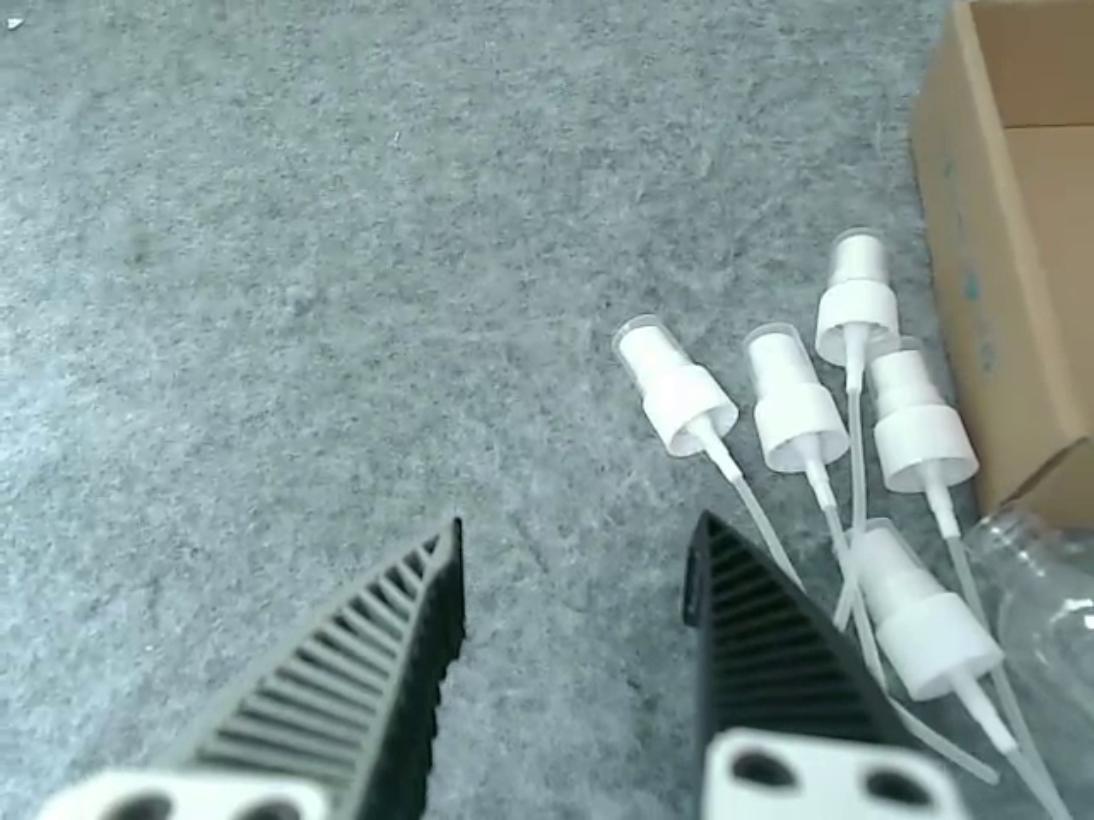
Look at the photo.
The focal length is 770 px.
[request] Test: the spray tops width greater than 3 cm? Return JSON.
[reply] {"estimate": false}
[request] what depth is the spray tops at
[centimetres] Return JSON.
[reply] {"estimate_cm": 19.3}
